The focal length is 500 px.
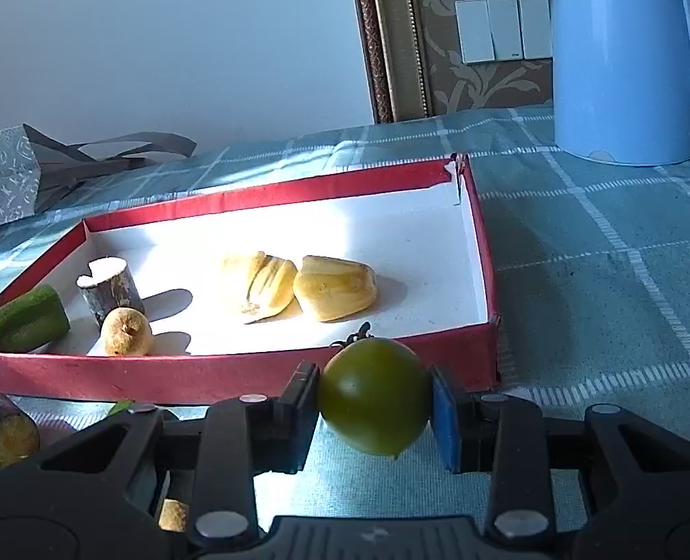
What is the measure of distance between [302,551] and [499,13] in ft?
2.29

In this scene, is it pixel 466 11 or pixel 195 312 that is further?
pixel 466 11

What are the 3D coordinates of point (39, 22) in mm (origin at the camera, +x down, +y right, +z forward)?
(-441, -549, 699)

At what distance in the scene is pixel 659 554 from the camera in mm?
46

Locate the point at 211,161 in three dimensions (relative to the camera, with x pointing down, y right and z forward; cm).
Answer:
(-14.5, -16.6, 60.6)

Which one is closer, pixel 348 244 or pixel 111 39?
pixel 348 244

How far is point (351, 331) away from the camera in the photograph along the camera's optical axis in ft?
0.83

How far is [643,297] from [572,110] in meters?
0.24

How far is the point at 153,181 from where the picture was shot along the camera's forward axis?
1.907ft

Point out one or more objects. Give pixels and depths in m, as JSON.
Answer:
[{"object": "green tomato", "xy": [375, 395], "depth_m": 0.124}, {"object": "blue kettle", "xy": [630, 37], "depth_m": 0.339}]

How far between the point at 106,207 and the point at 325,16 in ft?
1.30

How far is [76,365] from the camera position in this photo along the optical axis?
8.52 inches

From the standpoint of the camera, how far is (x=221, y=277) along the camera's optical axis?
10.82 inches

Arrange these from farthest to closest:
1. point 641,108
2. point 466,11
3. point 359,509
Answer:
point 466,11 > point 641,108 > point 359,509

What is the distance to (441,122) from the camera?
577 millimetres

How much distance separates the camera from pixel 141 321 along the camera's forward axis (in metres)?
0.25

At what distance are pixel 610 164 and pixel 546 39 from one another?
0.32 metres

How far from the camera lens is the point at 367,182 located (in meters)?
0.36
